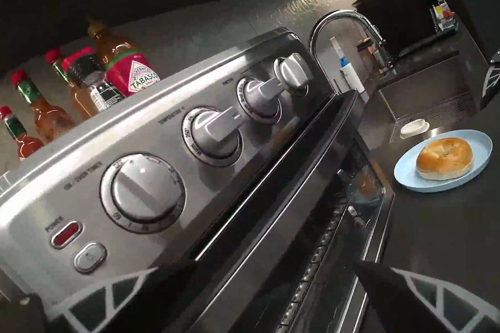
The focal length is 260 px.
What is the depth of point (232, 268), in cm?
14.1
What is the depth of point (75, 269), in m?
0.121
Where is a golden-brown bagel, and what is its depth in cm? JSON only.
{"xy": [444, 157], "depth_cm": 42.7}
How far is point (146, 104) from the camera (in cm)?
17.4
